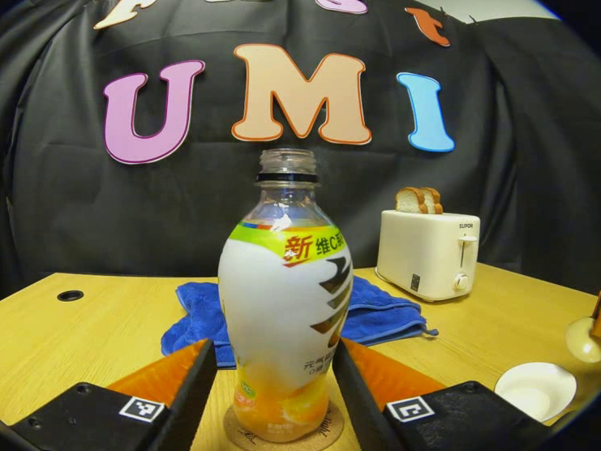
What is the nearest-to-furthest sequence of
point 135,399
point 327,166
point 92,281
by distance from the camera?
point 135,399 → point 92,281 → point 327,166

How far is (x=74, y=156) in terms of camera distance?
443 millimetres

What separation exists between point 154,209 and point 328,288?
568 millimetres

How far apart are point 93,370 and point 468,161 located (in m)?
0.999

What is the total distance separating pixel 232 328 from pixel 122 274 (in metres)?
0.588

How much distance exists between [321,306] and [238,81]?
652mm

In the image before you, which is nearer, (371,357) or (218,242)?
(371,357)

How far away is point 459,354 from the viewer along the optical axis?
8.91 inches

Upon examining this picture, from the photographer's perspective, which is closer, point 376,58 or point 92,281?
point 92,281

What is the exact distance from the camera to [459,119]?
0.675m

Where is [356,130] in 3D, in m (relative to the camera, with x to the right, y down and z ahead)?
(0.156, -0.291, 0.650)

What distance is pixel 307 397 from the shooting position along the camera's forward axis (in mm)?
113

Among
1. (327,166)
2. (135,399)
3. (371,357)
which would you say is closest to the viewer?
(135,399)

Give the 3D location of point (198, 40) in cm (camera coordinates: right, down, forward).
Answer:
(-26.6, -59.1, 50.7)

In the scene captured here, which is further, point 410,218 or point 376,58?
point 376,58

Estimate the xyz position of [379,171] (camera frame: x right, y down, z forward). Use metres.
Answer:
(0.222, -0.169, 0.683)

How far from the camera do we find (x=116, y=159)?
0.494 m

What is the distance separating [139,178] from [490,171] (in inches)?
40.38

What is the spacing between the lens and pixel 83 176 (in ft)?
1.515

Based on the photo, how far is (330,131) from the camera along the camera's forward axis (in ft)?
2.043

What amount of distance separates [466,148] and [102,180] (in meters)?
1.048

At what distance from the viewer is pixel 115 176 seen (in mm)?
497

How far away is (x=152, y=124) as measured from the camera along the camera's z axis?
1.690 feet
